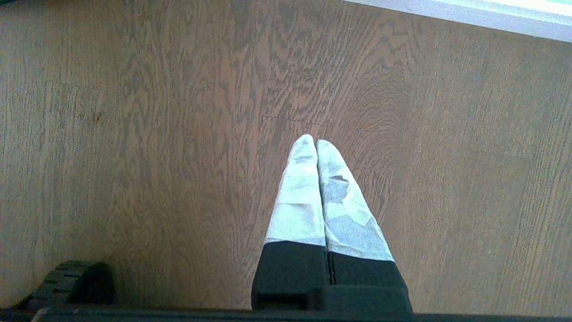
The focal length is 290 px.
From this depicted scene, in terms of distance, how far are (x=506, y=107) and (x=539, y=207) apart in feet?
0.69

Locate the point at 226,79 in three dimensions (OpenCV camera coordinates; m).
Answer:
(-0.111, -0.145, 0.509)

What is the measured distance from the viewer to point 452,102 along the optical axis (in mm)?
523

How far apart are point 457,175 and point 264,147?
0.37 m

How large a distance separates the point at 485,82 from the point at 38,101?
2.619 ft

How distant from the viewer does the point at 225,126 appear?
1.708 ft

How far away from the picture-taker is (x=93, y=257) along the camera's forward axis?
0.55 metres

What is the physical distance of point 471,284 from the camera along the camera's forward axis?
1.899 ft

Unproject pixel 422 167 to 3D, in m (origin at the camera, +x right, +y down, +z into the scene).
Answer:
(0.248, 0.012, 0.539)

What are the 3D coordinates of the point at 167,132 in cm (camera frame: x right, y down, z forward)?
(-22.0, -5.2, 51.9)

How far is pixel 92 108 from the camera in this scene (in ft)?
1.67

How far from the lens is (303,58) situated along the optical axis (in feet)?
1.66

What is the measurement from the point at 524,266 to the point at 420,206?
0.26m

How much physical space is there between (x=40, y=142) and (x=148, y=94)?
21.8cm

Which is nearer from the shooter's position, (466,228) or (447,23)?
(447,23)

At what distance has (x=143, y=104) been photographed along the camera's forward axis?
51.1 cm

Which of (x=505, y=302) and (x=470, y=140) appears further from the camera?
(x=505, y=302)

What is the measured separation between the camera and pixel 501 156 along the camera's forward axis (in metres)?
0.54

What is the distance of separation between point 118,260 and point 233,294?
0.23m

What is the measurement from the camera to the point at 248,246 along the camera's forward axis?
21.89 inches

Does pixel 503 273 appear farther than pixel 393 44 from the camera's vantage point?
Yes
